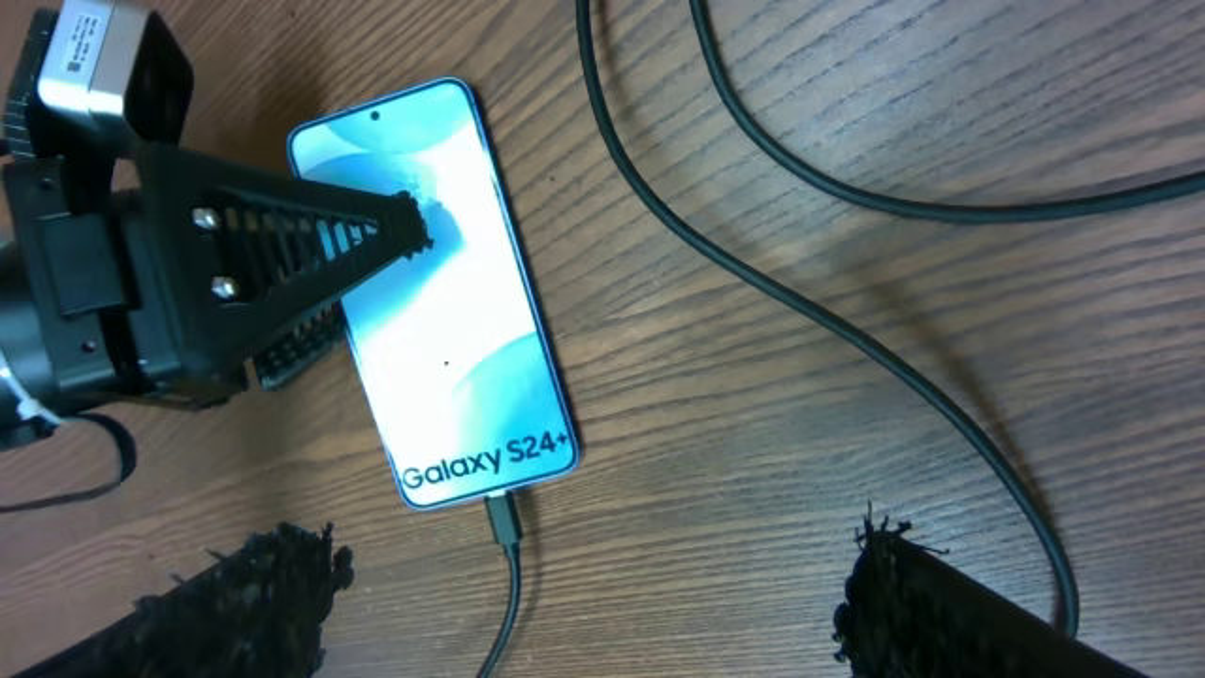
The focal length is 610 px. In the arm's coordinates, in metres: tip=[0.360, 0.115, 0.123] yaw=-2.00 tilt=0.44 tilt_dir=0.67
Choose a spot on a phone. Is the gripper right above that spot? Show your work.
Phone: pixel (445, 328)
Going straight down, the gripper lands at: (747, 355)
Error right in the picture ≈ -0.119 m
Error up in the picture ≈ 0.002 m
Picture right, in the arm's axes = (cos(yaw), sin(yaw)) = (cos(-2.00), sin(-2.00)) = (-0.416, -0.909)
Picture up, in the arm's axes = (-sin(yaw), cos(yaw)) = (0.909, -0.416)
Move = error right × picture right + error up × picture up = -0.119 × (-0.416, -0.909) + 0.002 × (0.909, -0.416) = (0.051, 0.107) m
Goal = tip + move = (0.360, 0.115) + (0.051, 0.107) = (0.411, 0.222) m
Length of the move = √(0.051² + 0.107²) = 0.119 m
Lined up (within 0.02 m)? 0.119 ≥ 0.02, so no
